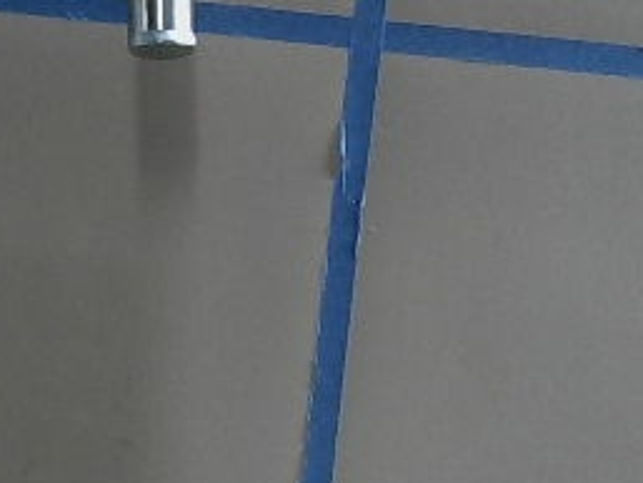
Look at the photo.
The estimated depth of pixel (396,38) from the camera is 0.367 m.
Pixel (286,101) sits 0.367 m from the camera.
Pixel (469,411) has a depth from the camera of 0.372 m.
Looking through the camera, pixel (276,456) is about 0.370 m away.
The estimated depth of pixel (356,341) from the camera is 0.370 m.
